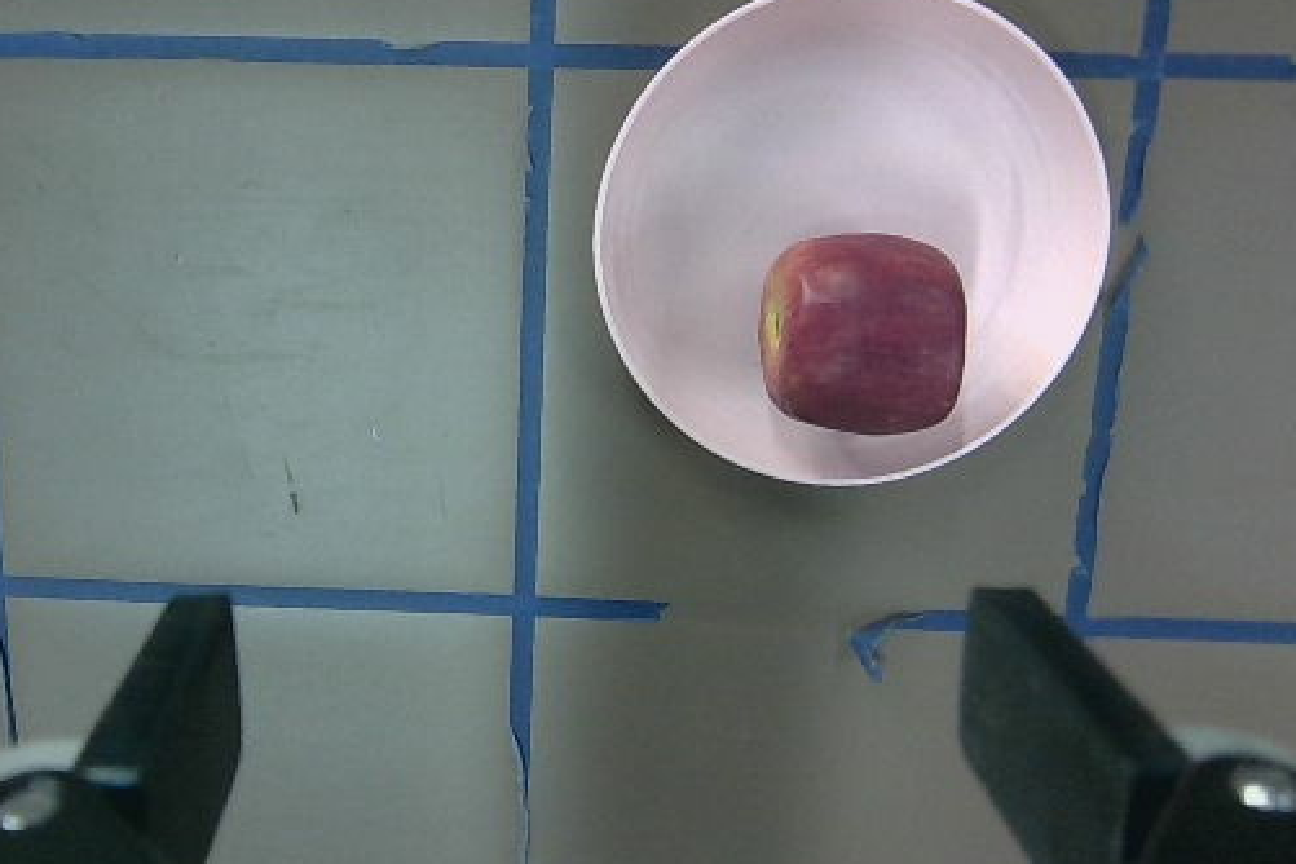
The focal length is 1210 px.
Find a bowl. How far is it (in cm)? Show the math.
Position in the image: (854, 102)
Edges: (596, 231), (1108, 231)
Span in pixels = 1108 − 596 = 512 px
Actual span ≈ 19.3 cm
Depth = focal length × actual span ÷ span in pixels = 1210 × 19.3 ÷ 512 = 45.6 cm
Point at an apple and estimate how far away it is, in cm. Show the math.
Position in the image: (860, 309)
Edges: (759, 333), (963, 333)
Span in pixels = 963 − 759 = 204 px
Actual span ≈ 7.2 cm
Depth = focal length × actual span ÷ span in pixels = 1210 × 7.2 ÷ 204 = 42.7 cm
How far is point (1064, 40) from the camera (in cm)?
46.9
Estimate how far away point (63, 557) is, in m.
0.532
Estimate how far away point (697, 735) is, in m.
0.537
